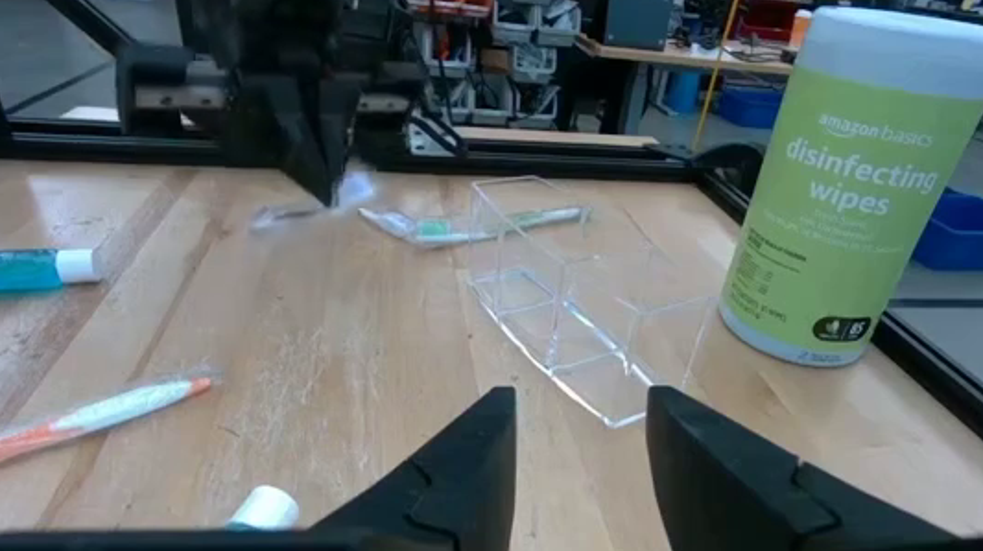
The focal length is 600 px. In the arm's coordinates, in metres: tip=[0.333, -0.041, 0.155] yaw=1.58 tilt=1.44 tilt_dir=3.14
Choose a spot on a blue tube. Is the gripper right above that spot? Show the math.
Blue tube: pixel (34, 268)
Where the gripper would land: below the image
Error right in the image ≈ -0.316 m
Error up in the image ≈ 0.256 m
Image right, in the arm's axes = (cos(yaw), sin(yaw)) = (cos(1.58), sin(1.58)) = (-0.009, 1.000)
Image up, in the arm's axes = (-sin(yaw), cos(yaw)) = (-1.000, -0.009)
Move = error right · image right + error up · image up = -0.316 · (-0.009, 1.000) + 0.256 · (-1.000, -0.009) = (-0.253, -0.318) m
Target = tip + move = (0.333, -0.041) + (-0.253, -0.318) = (0.080, -0.359) m
Distance to move = √((-0.253)² + (-0.318)²) = 0.406 m
Lined up (within 0.02 m)? 0.406 ≥ 0.02, so no
